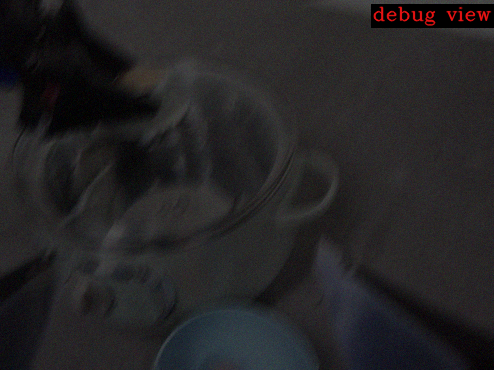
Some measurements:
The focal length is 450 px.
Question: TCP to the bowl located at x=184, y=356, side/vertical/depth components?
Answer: Left by 0.5 cm, down by 19.3 cm, forward by 16.9 cm.

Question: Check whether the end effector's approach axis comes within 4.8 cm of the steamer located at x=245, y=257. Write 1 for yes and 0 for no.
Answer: 0

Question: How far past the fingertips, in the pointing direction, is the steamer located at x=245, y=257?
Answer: 18.1 cm.

